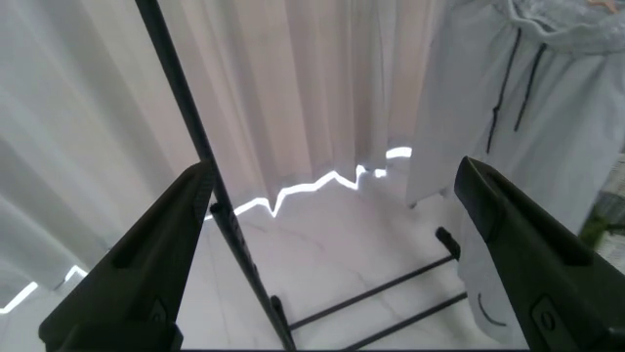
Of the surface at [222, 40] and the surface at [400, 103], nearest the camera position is the surface at [222, 40].
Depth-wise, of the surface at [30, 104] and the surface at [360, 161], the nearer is the surface at [30, 104].
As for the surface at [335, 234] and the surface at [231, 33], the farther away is the surface at [335, 234].
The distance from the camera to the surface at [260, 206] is 1.49 meters.
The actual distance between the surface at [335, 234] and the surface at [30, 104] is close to 1.13 meters.
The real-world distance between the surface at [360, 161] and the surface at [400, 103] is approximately 0.34 meters.
